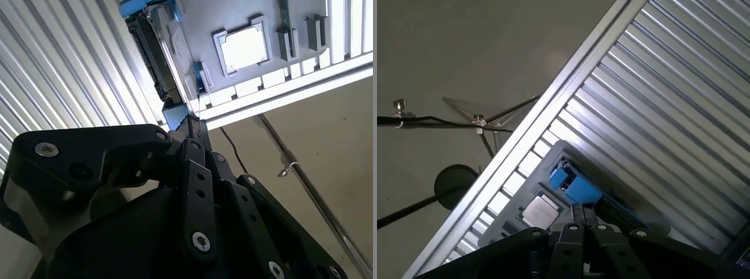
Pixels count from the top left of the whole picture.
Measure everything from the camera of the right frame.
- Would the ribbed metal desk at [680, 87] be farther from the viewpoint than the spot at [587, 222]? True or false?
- true
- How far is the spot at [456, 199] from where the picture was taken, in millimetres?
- approx. 1088 millimetres
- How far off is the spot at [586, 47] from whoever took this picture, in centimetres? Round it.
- approx. 35 centimetres
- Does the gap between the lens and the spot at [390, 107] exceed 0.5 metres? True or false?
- true
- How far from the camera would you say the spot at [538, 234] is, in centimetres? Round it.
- approx. 11 centimetres
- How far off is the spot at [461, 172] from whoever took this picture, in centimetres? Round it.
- approx. 109 centimetres
